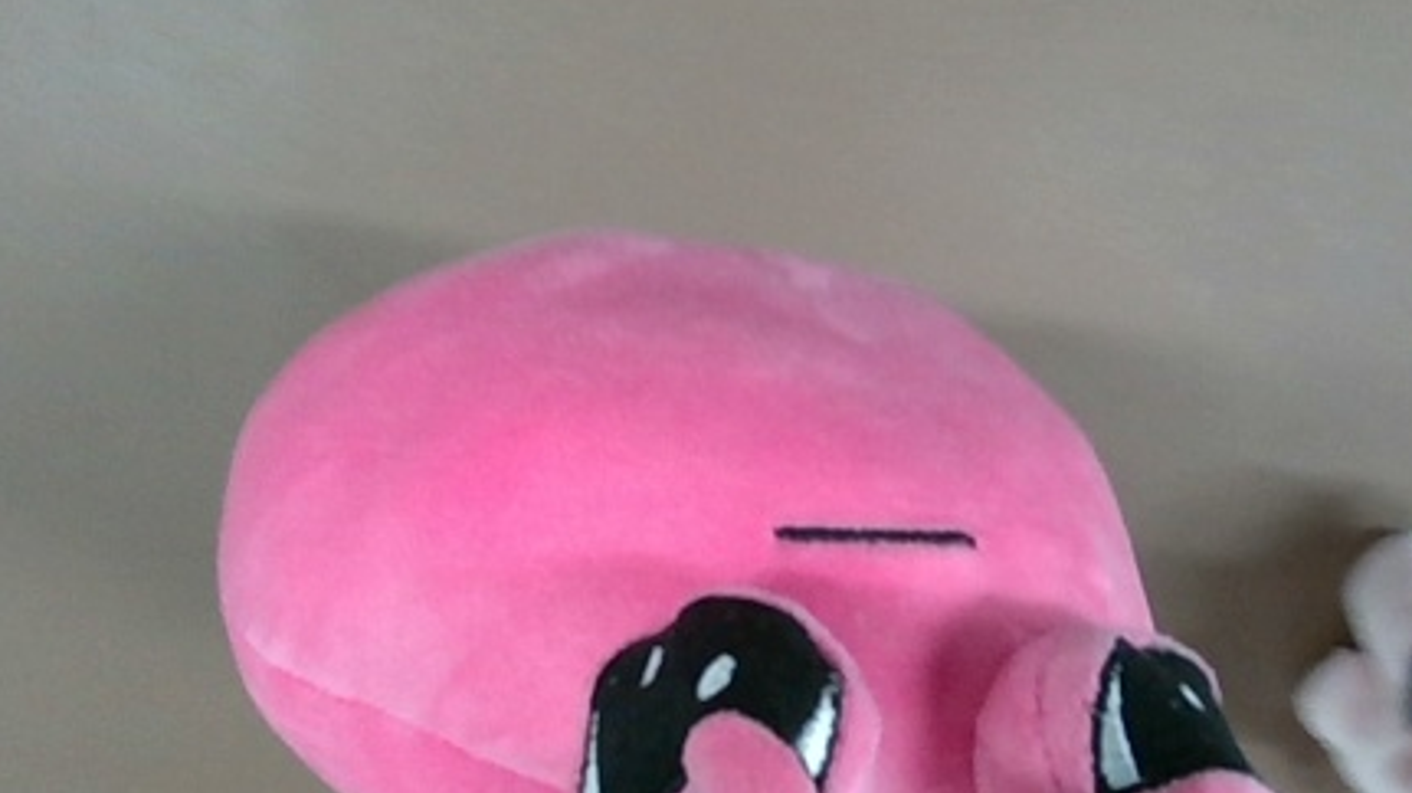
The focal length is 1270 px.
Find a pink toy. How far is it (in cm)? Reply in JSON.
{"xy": [617, 529], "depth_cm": 19.2}
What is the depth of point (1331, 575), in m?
0.541
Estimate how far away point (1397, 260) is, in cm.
51.8
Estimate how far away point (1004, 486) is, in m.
0.206
